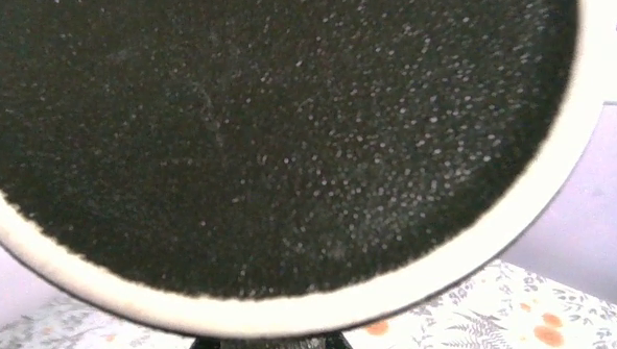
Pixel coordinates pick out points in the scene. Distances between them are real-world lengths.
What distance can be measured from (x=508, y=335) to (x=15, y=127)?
73.8cm

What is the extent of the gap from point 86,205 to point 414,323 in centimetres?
68.2

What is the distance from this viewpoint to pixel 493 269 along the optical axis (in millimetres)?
817

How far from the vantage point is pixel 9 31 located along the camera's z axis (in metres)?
0.057

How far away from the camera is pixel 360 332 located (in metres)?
0.643

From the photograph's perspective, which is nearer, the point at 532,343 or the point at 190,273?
the point at 190,273

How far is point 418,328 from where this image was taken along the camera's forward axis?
2.178 ft

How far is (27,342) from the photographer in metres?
0.548

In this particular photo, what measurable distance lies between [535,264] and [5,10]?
3.128ft

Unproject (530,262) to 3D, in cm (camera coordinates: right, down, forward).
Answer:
(40.6, 16.2, 87.6)

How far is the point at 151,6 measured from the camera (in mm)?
60

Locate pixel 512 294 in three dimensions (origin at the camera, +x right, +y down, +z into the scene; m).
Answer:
(0.324, 0.193, 0.761)

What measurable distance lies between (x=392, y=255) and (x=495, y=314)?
74.2cm

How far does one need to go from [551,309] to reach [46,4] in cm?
82.8

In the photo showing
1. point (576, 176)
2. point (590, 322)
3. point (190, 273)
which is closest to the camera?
point (190, 273)

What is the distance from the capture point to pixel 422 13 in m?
0.060

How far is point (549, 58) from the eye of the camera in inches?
2.32

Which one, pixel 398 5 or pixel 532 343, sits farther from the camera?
pixel 532 343

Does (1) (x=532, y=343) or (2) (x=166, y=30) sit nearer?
(2) (x=166, y=30)

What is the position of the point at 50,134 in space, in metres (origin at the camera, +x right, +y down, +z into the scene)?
(-0.033, -0.005, 0.054)

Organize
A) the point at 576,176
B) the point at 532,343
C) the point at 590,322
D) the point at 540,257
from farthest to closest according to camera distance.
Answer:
the point at 540,257
the point at 576,176
the point at 590,322
the point at 532,343

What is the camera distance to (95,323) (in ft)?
1.941
